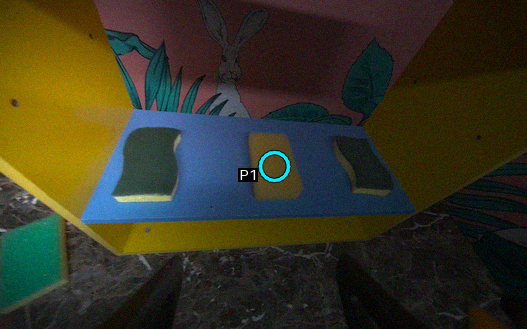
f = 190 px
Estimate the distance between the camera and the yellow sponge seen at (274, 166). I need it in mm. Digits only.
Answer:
286
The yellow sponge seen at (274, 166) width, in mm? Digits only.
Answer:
72
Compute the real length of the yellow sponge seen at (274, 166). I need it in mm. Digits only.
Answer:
112
